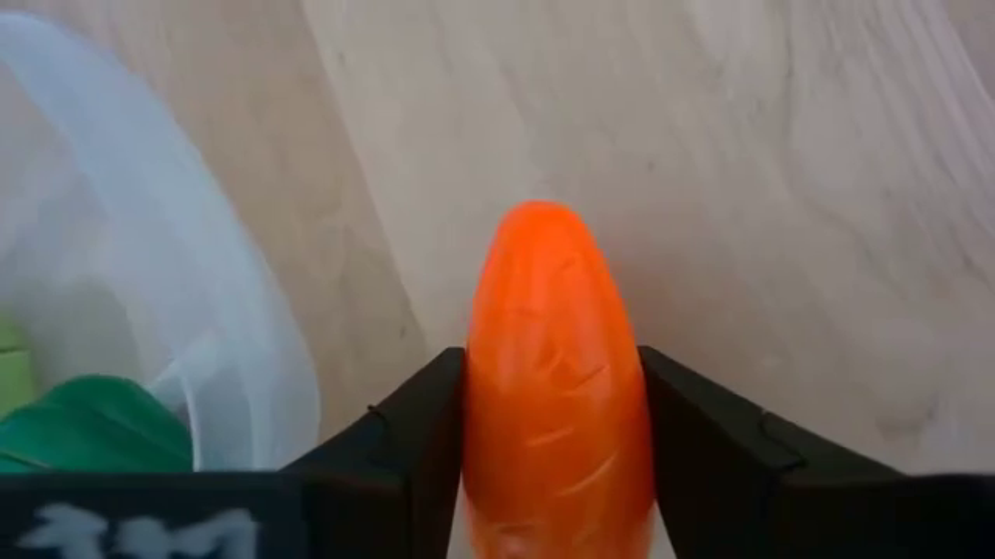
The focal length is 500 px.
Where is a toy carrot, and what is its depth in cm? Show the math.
Pixel: (557, 455)
Endpoints: (467, 380), (642, 380)
Size in pixels = 642 - 467 = 175 px
Actual size ≈ 3.1 cm
Distance = focal length × actual size / size in pixels = 500 × 3.1 / 175 = 8.9 cm
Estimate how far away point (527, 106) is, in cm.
13.0
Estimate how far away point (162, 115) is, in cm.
15.7
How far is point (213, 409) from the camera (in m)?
0.15
